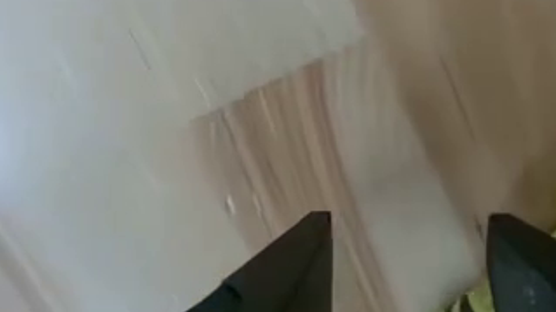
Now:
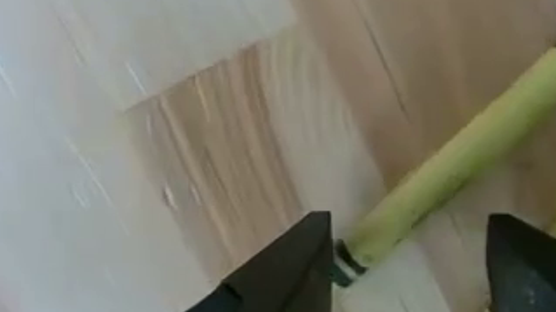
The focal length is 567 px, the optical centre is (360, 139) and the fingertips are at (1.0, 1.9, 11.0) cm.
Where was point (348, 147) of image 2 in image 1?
[411, 160]
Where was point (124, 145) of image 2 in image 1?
[186, 155]
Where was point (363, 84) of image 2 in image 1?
[428, 100]
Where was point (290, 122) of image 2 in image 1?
[353, 136]
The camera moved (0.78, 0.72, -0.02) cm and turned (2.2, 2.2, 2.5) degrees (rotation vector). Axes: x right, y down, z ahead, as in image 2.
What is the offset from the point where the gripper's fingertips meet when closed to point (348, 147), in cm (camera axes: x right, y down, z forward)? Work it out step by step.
Match in image 1: (411, 160)
Lens distortion: small
With the camera's turn undone = (411, 160) rotated by (-2.2, -2.2, -2.5) degrees = (391, 180)
Disparity in x = 391 − 348 = 43 px
Pixels from centre = 391 − 360 = 31 px
Depth = (focal length × move right − pixels from centre × move ahead) ÷ disparity = (567 × 0.78 − 31 × (-0.02)) ÷ 43 = (442.26 − (-0.62)) ÷ 43 = 442.88 ÷ 43 = 10.3 cm
Right of the camera = (x − centre x) × depth ÷ focal length = (348 − 360) × 10.3 ÷ 567 = -0.2 cm
Down from the camera = (y − centre y) × depth ÷ focal length = (147 − 139) × 10.3 ÷ 567 = 0.1 cm
Offset = (right, down, depth) − fingertips = (-0.2, 0.1, 10.3) − (1.0, 1.9, 11.0) = (-1.2, -1.8, -0.7) cm
Is that point where the fingertips would close? no
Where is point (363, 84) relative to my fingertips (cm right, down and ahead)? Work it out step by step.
Match in image 1: (428, 100)
Lens distortion: small
With the camera's turn undone = (428, 100) rotated by (-2.2, -2.2, -2.5) degrees = (405, 119)
Disparity in x = 405 − 363 = 42 px
Pixels from centre = 405 − 360 = 45 px
Depth = (focal length × move right − pixels from centre × move ahead) ÷ disparity = (567 × 0.78 − 45 × (-0.02)) ÷ 42 = (442.26 − (-0.9)) ÷ 42 = 443.16 ÷ 42 = 10.6 cm
Right of the camera = (x − centre x) × depth ÷ focal length = (363 − 360) × 10.6 ÷ 567 = 0.1 cm
Down from the camera = (y − centre y) × depth ÷ focal length = (84 − 139) × 10.6 ÷ 567 = -1.0 cm
Offset = (right, down, depth) − fingertips = (0.1, -1.0, 10.6) − (1.0, 1.9, 11.0) = (-0.9, -2.9, -0.4) cm
Is that point where the fingertips would close? no
